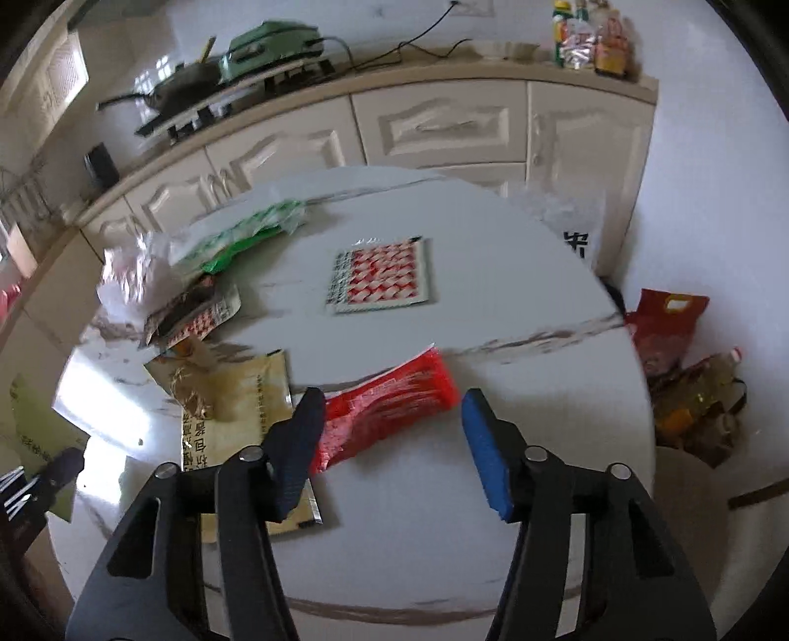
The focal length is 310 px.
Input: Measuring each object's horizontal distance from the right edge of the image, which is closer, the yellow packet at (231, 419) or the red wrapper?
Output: The red wrapper
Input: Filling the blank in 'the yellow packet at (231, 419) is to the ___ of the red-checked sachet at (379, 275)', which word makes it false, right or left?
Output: Right
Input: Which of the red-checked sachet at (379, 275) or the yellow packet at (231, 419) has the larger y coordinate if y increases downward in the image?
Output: The yellow packet
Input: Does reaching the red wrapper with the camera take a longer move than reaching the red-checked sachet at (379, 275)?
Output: No
